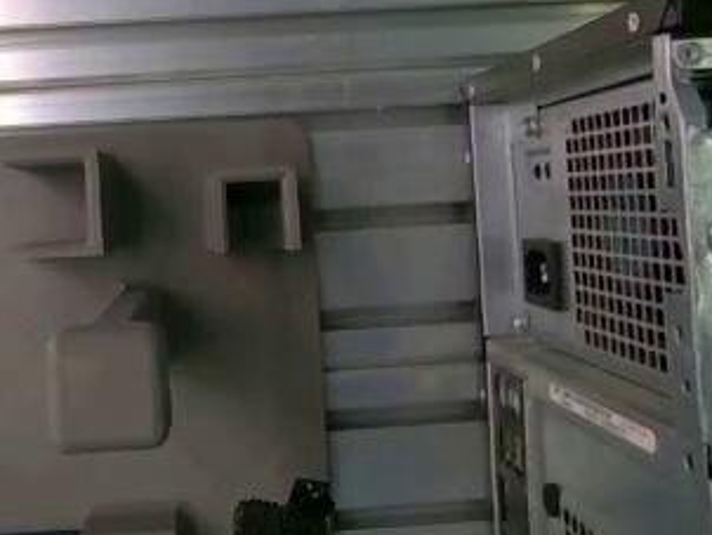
Can you see whether point <651, 368> or point <696, 314> is farther from the camera? From the camera's viewpoint, the farther of point <651, 368> and point <696, 314> is point <651, 368>.
How far back from the lens is point <689, 512>? The estimated depth of point <689, 512> from the camera is 23.2cm.
How distant is point <689, 512> from point <38, 74>? Point <38, 74> and point <689, 512> are 27.2cm apart.
distance camera point <392, 31> The camera's distance to point <392, 31> comes out to 37.8cm.
What is the distance between the camera and point <326, 328>? The camera sees point <326, 328> at a depth of 38.3cm.
Give the depth of point <38, 149> relative to the camera. The camera is separated from point <38, 149> by 35.2cm.
Point <38, 74>: more than 20cm from the lens or not? yes
What is the distance between point <326, 328> and point <651, 368>, measured point to point? distance from point <326, 328> to point <651, 368> is roughly 14.3cm
